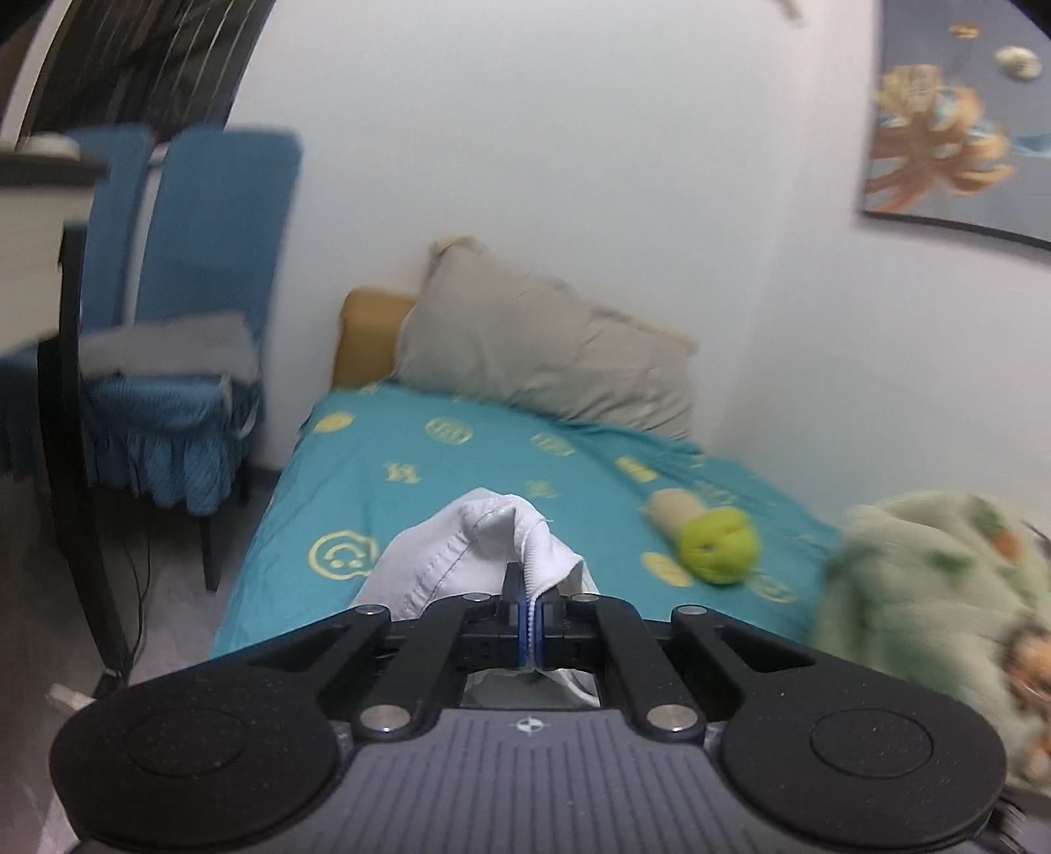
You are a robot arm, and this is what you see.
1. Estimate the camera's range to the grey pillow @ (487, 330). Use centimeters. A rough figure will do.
about 98 cm
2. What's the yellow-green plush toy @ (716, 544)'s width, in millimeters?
about 90 mm
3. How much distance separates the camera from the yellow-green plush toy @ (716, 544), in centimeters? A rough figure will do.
about 63 cm
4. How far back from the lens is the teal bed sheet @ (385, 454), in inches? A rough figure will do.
about 27 in
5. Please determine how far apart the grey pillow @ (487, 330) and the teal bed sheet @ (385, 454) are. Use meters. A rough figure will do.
about 0.41 m
